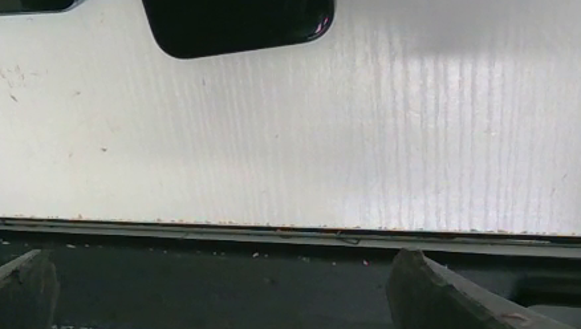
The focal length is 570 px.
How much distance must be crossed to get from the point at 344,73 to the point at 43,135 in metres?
0.15

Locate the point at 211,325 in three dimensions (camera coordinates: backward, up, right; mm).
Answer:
(-313, -90, -44)

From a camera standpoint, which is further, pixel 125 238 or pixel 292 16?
pixel 125 238

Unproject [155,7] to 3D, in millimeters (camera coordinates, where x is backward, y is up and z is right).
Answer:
(-219, 60, -52)

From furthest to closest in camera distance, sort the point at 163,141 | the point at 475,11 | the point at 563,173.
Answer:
the point at 163,141
the point at 563,173
the point at 475,11

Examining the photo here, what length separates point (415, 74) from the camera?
220 mm

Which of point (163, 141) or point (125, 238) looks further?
point (125, 238)

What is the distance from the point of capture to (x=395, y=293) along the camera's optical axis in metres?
0.15

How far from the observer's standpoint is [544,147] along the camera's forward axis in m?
0.23

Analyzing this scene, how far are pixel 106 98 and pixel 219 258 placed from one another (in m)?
0.10

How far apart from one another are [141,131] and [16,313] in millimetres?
150

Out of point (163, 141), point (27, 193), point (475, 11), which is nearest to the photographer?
point (475, 11)

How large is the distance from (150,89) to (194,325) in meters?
0.14

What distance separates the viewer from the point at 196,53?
0.23m

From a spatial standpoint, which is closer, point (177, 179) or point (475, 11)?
point (475, 11)

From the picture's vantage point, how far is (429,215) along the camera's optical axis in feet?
0.82

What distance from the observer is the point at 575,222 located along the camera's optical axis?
0.24 m

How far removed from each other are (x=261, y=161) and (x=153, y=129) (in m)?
0.05

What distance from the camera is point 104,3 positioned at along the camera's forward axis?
0.746 feet

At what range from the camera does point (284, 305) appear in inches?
11.64

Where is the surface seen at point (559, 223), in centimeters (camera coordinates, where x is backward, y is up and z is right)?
(-24.1, -2.4, 10.7)

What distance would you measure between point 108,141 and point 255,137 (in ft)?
0.23

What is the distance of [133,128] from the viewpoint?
256 mm
